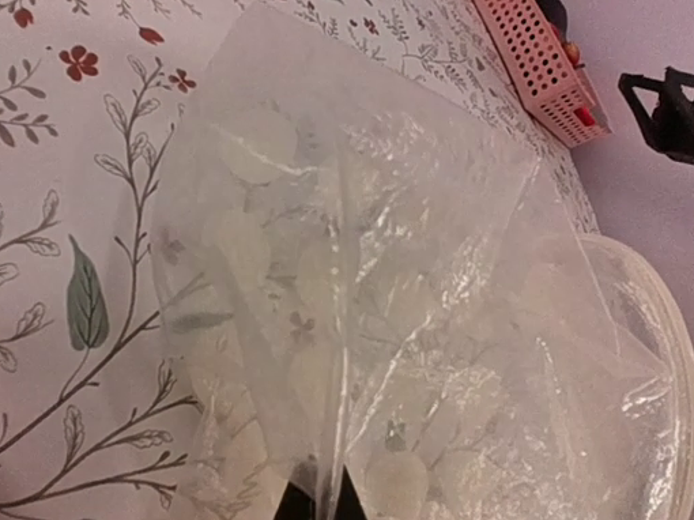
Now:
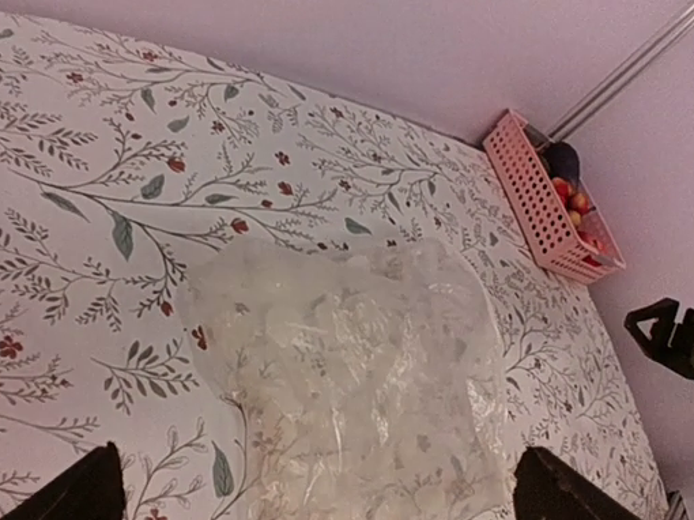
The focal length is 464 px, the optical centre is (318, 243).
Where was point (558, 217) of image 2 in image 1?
[553, 56]
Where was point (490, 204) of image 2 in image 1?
[473, 32]
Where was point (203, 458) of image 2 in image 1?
[50, 267]
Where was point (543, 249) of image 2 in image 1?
[533, 91]
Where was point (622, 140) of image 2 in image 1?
[615, 3]
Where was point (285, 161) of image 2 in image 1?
out of view
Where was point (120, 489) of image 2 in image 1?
on the gripper
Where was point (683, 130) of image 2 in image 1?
[685, 2]
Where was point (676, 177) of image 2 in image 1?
[674, 49]
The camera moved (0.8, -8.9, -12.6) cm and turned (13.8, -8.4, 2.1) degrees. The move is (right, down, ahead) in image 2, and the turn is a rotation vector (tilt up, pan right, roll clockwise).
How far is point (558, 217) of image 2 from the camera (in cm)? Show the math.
Match in image 1: (553, 56)
Lens distortion: too large to triangulate
Estimated depth ≈ 62.7 cm
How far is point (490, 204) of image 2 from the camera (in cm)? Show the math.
Match in image 1: (473, 32)
Lens distortion: too large to triangulate
Estimated depth ≈ 66.5 cm
